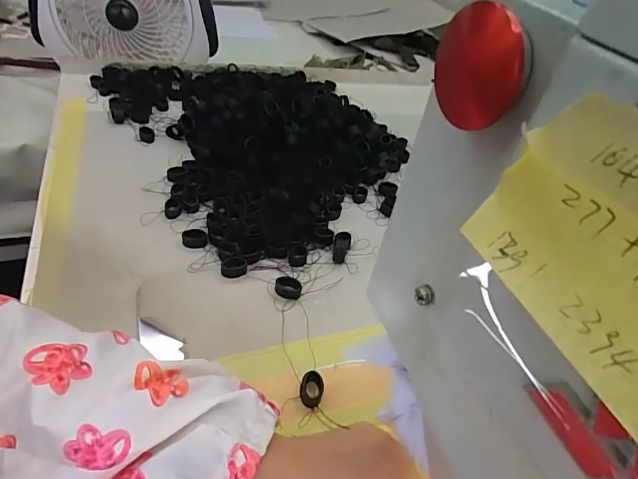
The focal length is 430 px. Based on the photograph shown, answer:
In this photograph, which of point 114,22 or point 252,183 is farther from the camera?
point 114,22

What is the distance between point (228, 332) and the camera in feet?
1.003

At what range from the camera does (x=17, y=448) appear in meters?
0.194

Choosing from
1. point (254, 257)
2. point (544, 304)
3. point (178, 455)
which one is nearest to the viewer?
point (544, 304)

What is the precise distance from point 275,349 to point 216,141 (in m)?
0.247

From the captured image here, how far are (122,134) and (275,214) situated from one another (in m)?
0.217

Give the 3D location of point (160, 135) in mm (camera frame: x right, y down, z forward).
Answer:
(-179, -118, 490)

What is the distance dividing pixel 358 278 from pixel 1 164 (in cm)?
52.8

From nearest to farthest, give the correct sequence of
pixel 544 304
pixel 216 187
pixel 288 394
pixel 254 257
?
1. pixel 544 304
2. pixel 288 394
3. pixel 254 257
4. pixel 216 187

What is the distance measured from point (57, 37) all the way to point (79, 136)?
20.9cm

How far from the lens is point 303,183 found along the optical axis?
44.1 cm

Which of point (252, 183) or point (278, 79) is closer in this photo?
point (252, 183)

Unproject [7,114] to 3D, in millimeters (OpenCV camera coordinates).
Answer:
(-472, -189, 658)

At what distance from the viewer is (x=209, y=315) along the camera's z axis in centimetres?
31.4

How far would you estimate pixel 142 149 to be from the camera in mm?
472

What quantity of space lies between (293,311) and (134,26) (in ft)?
1.689

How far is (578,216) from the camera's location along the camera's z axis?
0.078 m

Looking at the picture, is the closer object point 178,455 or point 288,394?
point 178,455

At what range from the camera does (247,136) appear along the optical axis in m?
0.466

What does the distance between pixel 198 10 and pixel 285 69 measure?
16.3 cm

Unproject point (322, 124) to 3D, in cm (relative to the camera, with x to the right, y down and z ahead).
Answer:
(0.5, -13.6, 51.4)

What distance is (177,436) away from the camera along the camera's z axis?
0.637ft

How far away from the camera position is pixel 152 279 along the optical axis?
0.337 m
